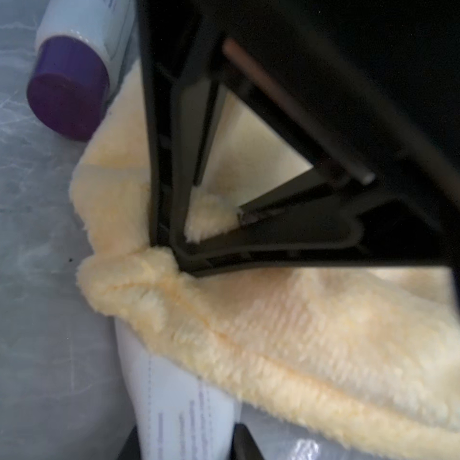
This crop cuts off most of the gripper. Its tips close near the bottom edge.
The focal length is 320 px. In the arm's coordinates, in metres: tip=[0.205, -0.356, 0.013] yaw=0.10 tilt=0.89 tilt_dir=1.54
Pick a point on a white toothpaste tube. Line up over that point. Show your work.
White toothpaste tube: pixel (179, 414)
Where the gripper would land: (194, 442)
Gap right in the image ≈ -0.006 m
Gap up in the image ≈ 0.008 m
Image right, in the arm's axes = (cos(yaw), sin(yaw)) = (cos(0.10), sin(0.10)) = (0.995, 0.100)
Image up, in the arm's axes = (-sin(yaw), cos(yaw)) = (-0.100, 0.995)
Move = gap right × image right + gap up × image up = -0.006 × (0.995, 0.100) + 0.008 × (-0.100, 0.995) = (-0.007, 0.007) m
New position = tip + move = (0.205, -0.356) + (-0.007, 0.007) = (0.198, -0.349) m
Distance to move = √((-0.007)² + 0.007²) = 0.010 m
Lined up before moving (within 0.02 m)? 0.010 < 0.02, so yes
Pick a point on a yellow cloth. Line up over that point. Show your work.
Yellow cloth: pixel (313, 335)
Where the gripper would land: (194, 442)
Gap right in the image ≈ 0.027 m
Gap up in the image ≈ 0.024 m
Image right, in the arm's axes = (cos(yaw), sin(yaw)) = (cos(0.10), sin(0.10)) = (0.995, 0.100)
Image up, in the arm's axes = (-sin(yaw), cos(yaw)) = (-0.100, 0.995)
Move = gap right × image right + gap up × image up = 0.027 × (0.995, 0.100) + 0.024 × (-0.100, 0.995) = (0.024, 0.027) m
New position = tip + move = (0.205, -0.356) + (0.024, 0.027) = (0.229, -0.329) m
Distance to move = √(0.024² + 0.027²) = 0.036 m
Lined up before moving (within 0.02 m)? 0.036 ≥ 0.02, so no
